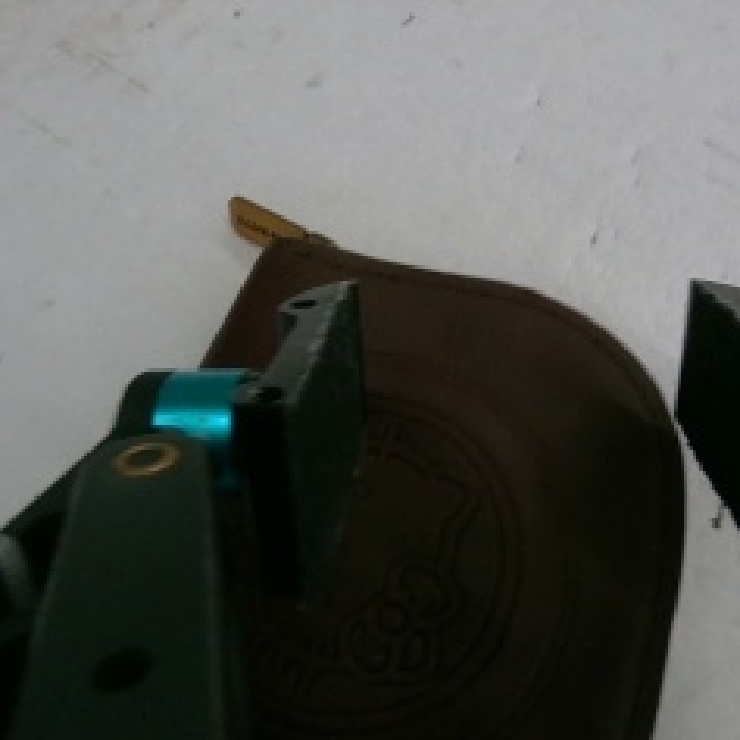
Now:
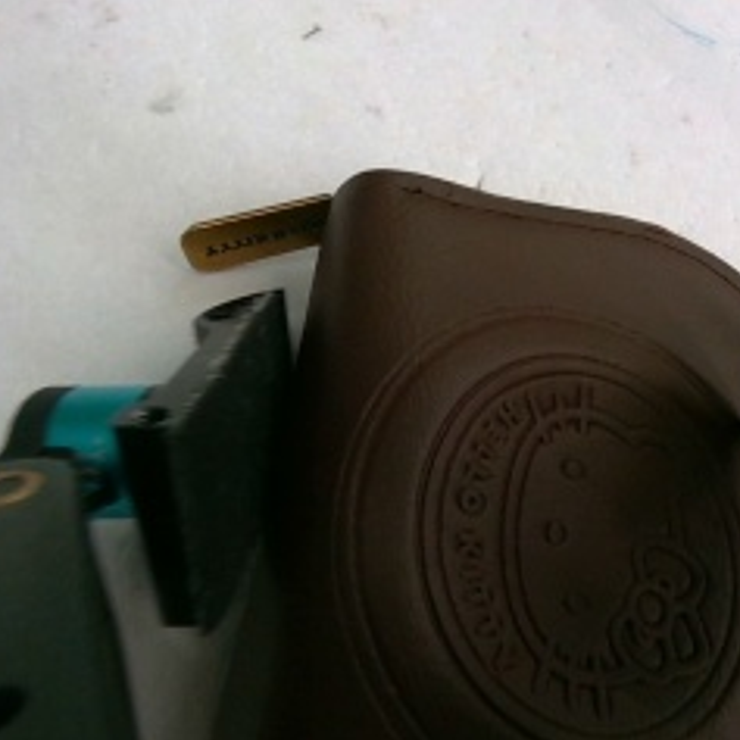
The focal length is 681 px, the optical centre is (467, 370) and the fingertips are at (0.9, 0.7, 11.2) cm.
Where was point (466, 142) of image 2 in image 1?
[527, 72]
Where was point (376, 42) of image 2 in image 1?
[454, 17]
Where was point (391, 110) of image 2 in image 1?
[468, 61]
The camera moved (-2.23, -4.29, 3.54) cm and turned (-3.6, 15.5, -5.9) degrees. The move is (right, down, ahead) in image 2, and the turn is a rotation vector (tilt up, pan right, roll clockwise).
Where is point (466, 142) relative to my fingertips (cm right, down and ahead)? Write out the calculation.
Match in image 1: (527, 72)
Lens distortion: small
Corrected for the turn = (527, 72) rotated by (3.6, -15.5, 5.9) degrees = (375, 16)
Disparity in y = 16 - 142 = -126 px
Pixels from centre = 16 - 370 = -354 px
Depth = (focal length * move down - pixels from centre * move ahead) / disparity = (681 * (-4.29) - (-354) * 3.54) / (-126) = (-2921.49 - (-1253.16)) / (-126) = -1668.33 / (-126) = 13.2 cm
Right of the camera = (x - centre x) * depth / focal length = (466 - 467) * 13.2 / 681 = 0.0 cm
Down from the camera = (y - centre y) * depth / focal length = (142 - 370) * 13.2 / 681 = -4.4 cm
From the fingertips = (right, down, depth) - fingertips = (0.0, -4.4, 13.2) - (0.9, 0.7, 11.2) = (-0.9, -5.1, 2.0) cm
Would the fingertips close on that exact spot? no
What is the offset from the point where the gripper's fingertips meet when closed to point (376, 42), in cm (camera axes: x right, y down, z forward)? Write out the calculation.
Match in image 1: (454, 17)
Lens distortion: small
Corrected for the turn = (454, 17) rotated by (3.6, -15.5, 5.9) degrees = (303, -63)
Disparity in y = -63 - 42 = -105 px
Pixels from centre = -63 - 370 = -433 px
Depth = (focal length * move down - pixels from centre * move ahead) / disparity = (681 * (-4.29) - (-433) * 3.54) / (-105) = (-2921.49 - (-1532.82)) / (-105) = -1388.67 / (-105) = 13.2 cm
Right of the camera = (x - centre x) * depth / focal length = (376 - 467) * 13.2 / 681 = -1.8 cm
Down from the camera = (y - centre y) * depth / focal length = (42 - 370) * 13.2 / 681 = -6.4 cm
From the fingertips = (right, down, depth) - fingertips = (-1.8, -6.4, 13.2) - (0.9, 0.7, 11.2) = (-2.7, -7.1, 2.0) cm
Would the fingertips close on that exact spot? no
